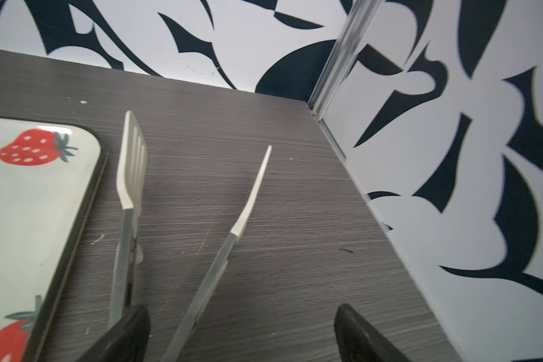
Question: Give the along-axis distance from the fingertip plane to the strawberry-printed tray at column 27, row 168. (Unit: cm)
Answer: Approximately 14.0 cm.

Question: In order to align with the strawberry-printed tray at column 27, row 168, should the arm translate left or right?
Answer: Left, judging by the image.

